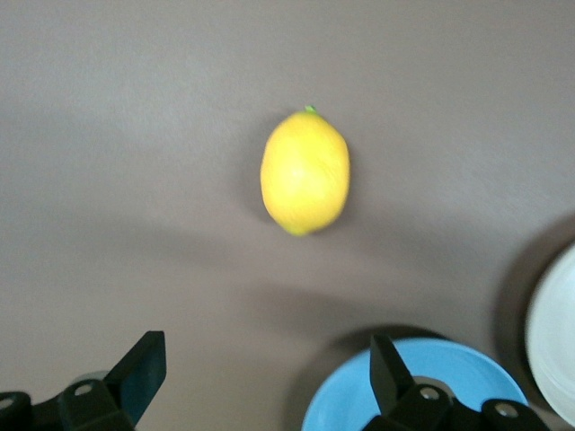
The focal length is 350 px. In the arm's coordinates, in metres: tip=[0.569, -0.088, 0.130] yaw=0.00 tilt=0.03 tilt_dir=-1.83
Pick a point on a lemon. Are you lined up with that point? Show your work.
Lemon: at (304, 174)
Where the gripper would land: (279, 273)
Error right in the picture: about 0.020 m
Error up in the picture: about 0.083 m
Picture right, in the arm's axes = (cos(yaw), sin(yaw)) = (cos(0.00), sin(0.00)) = (1.000, 0.000)
Picture up, in the arm's axes = (-sin(yaw), cos(yaw)) = (0.000, 1.000)
Move = error right * picture right + error up * picture up = 0.020 * (1.000, 0.000) + 0.083 * (0.000, 1.000) = (0.020, 0.083) m
Target = tip + move = (0.569, -0.088) + (0.020, 0.083) = (0.589, -0.005) m
Distance to move = sqrt(0.020^2 + 0.083^2) = 0.085 m
Lined up (within 0.02 m)? 0.085 >= 0.02, so no
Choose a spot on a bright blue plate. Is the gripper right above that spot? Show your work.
Bright blue plate: at (344, 404)
Where the gripper would land: (279, 273)
Error right in the picture: about 0.054 m
Error up in the picture: about -0.120 m
Picture right, in the arm's axes = (cos(yaw), sin(yaw)) = (cos(0.00), sin(0.00)) = (1.000, 0.000)
Picture up, in the arm's axes = (-sin(yaw), cos(yaw)) = (0.000, 1.000)
Move = error right * picture right + error up * picture up = 0.054 * (1.000, 0.000) + (-0.120) * (0.000, 1.000) = (0.054, -0.120) m
Target = tip + move = (0.569, -0.088) + (0.054, -0.120) = (0.623, -0.208) m
Distance to move = sqrt(0.054^2 + (-0.120)^2) = 0.132 m
Lined up (within 0.02 m)? 0.132 >= 0.02, so no
